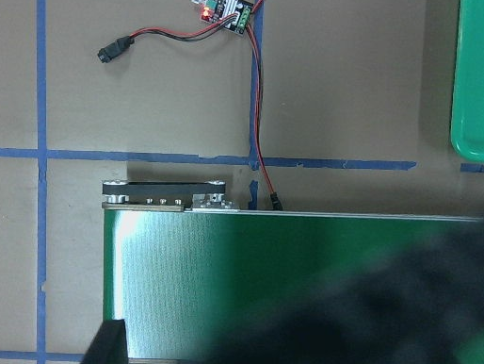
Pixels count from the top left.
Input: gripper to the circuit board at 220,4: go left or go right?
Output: left
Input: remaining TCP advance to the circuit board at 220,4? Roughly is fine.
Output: about 34cm
